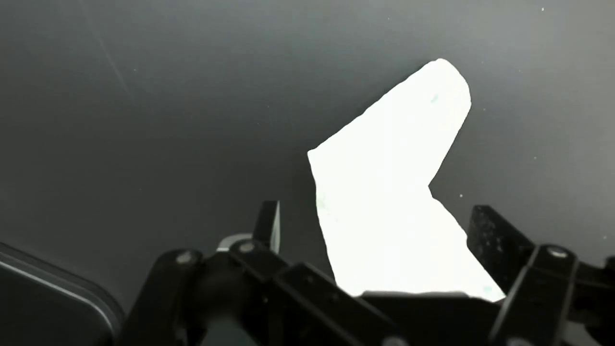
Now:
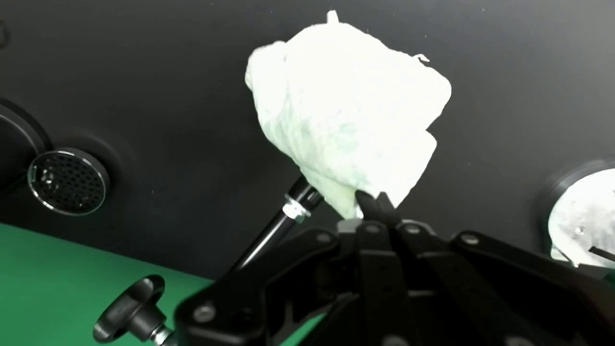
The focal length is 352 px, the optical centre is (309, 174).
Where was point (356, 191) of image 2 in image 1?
moved
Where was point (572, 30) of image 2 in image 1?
out of view
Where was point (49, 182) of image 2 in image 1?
out of view
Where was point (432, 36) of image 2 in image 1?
hidden
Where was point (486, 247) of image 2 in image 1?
on the gripper
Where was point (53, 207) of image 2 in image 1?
out of view
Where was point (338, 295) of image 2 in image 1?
on the gripper
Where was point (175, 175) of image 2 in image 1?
out of view
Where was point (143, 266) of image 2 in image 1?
out of view
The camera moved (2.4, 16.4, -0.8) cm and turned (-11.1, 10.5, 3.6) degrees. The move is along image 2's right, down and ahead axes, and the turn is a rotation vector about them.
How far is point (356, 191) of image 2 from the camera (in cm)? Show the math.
In image 1: it moved, so can't triangulate
Depth ≈ 16.7 cm
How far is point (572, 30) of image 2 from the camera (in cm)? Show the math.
In image 1: out of view, so can't triangulate
Depth ≈ 42.3 cm
